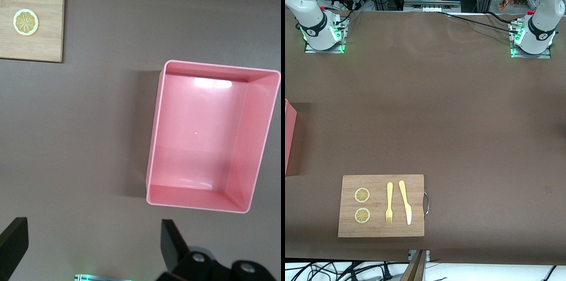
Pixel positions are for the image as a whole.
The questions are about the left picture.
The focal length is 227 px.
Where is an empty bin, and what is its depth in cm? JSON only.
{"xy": [203, 196], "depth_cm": 57.5}
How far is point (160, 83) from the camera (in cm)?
52.5
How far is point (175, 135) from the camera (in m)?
0.588
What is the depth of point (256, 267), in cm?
9.4
